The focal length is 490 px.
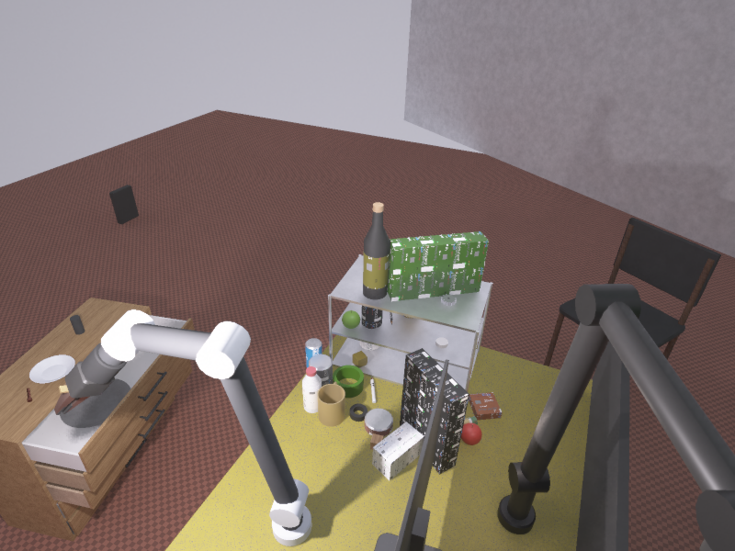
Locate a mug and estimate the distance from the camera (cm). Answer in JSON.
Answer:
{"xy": [333, 410], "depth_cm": 142.5}

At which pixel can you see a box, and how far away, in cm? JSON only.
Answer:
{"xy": [484, 406], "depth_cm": 150.7}

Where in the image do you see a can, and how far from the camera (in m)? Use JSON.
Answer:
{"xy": [378, 421], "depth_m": 1.436}

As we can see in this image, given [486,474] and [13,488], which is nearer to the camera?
[486,474]

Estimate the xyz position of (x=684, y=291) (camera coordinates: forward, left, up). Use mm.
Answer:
(2285, -1476, -75)

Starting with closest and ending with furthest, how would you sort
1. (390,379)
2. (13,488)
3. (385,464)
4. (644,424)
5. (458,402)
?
(458,402)
(385,464)
(390,379)
(13,488)
(644,424)

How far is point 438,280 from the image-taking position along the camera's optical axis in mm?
1490

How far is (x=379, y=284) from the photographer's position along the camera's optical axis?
1473 mm

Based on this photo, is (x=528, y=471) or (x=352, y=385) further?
(x=352, y=385)

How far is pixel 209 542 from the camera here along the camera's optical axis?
1168 mm

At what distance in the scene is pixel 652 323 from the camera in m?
2.335

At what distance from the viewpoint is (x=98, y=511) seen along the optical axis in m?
1.975

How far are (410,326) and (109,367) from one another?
2.993 feet

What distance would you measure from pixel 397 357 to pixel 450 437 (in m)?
0.476

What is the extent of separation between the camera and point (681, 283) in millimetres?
2285

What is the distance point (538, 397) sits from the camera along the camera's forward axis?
157.9 centimetres

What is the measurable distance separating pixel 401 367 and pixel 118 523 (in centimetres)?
131.4

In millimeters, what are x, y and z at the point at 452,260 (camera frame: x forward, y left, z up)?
(1459, -253, 45)

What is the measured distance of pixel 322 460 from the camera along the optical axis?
4.473 ft

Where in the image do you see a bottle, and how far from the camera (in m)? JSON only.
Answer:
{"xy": [310, 389], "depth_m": 1.447}

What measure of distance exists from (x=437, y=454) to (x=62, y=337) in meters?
1.581
